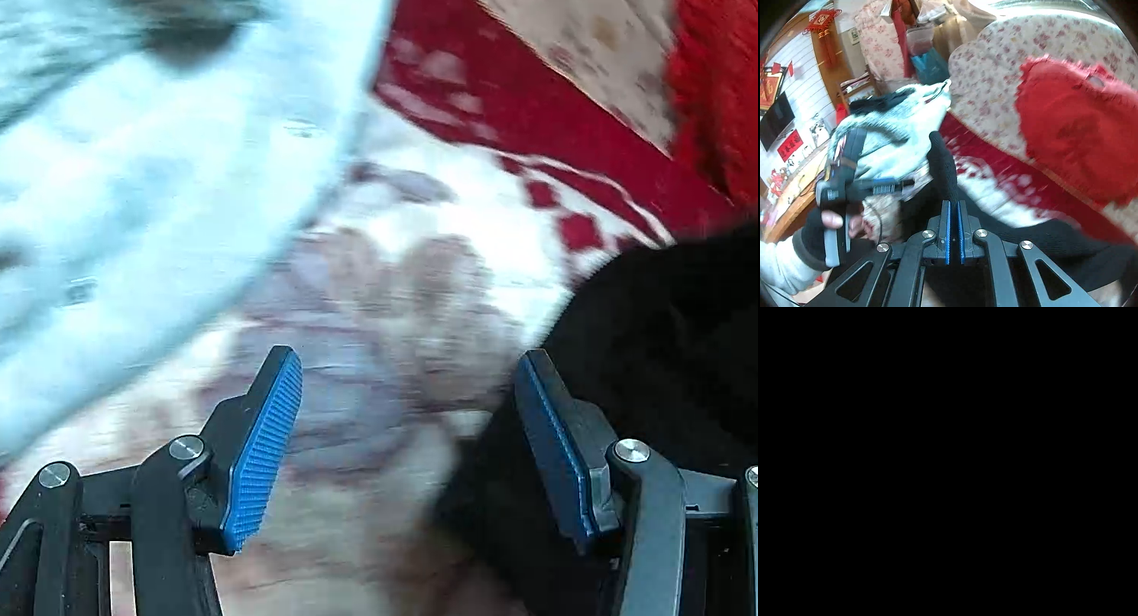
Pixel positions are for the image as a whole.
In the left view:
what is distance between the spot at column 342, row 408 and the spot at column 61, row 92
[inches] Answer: 6.1
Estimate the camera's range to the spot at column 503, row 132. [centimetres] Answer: 27.0
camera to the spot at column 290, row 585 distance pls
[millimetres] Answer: 142
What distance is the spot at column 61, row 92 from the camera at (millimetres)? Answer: 126
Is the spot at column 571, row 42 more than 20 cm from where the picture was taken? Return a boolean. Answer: true
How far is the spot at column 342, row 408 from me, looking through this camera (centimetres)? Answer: 17.2
